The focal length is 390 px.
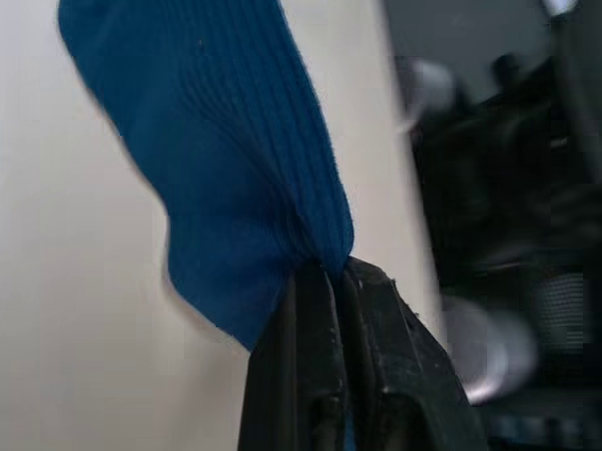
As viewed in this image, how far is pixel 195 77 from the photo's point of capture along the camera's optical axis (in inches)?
4.03

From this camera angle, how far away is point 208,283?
0.114m

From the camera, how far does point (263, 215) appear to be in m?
0.094

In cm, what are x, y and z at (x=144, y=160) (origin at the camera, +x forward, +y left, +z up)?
(13.5, 5.4, 2.2)

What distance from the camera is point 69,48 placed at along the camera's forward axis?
0.146 m

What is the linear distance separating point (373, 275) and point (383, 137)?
0.119 metres

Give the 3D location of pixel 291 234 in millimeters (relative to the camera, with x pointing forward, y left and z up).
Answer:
(88, 2, -2)

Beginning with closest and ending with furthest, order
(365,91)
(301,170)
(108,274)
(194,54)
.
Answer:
(301,170)
(194,54)
(108,274)
(365,91)

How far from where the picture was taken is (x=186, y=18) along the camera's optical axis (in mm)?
105

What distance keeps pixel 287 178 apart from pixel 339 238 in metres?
0.017

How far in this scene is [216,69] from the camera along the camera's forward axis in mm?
94

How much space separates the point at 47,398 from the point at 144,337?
0.096 feet

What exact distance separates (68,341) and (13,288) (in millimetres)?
23

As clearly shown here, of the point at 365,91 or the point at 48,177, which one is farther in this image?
the point at 365,91

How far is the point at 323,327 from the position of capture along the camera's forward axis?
65mm

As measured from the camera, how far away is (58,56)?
145 mm

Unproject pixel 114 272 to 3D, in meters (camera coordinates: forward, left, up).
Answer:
(0.125, 0.060, -0.015)

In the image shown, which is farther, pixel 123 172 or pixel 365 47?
pixel 365 47

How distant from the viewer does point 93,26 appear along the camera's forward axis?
14.4 cm

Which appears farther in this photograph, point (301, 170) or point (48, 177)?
point (48, 177)

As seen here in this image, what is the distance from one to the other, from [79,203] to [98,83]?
46 mm

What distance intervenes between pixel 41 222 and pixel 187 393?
0.071m

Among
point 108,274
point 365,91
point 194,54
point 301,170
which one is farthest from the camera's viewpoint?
point 365,91
